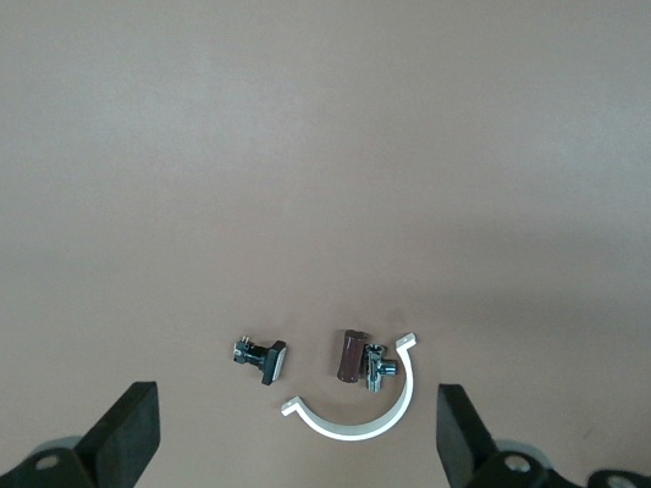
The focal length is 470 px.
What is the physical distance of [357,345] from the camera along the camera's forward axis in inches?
23.47

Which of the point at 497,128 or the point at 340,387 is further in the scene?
the point at 340,387

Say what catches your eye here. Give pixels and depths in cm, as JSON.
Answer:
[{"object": "white C-shaped clamp", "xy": [354, 433], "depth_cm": 62.3}]

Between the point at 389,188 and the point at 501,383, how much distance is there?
294 mm

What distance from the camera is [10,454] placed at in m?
0.676

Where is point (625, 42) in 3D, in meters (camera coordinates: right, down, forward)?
(0.352, -0.237, 0.542)

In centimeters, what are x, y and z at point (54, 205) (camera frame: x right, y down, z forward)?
(-35.5, -5.0, 61.6)

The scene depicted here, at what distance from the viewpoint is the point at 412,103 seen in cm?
56.8

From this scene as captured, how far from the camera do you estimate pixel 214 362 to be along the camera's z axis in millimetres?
637

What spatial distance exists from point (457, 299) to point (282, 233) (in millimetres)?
237

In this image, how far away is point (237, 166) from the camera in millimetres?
593

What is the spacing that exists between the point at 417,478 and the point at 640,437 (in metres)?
0.297

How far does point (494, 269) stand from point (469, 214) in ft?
0.252

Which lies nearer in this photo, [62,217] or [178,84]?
[178,84]

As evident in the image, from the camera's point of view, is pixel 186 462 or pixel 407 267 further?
pixel 186 462

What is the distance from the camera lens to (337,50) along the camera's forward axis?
0.563m

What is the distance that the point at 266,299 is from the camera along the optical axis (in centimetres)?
61.9

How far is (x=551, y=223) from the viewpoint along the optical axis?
0.581 metres
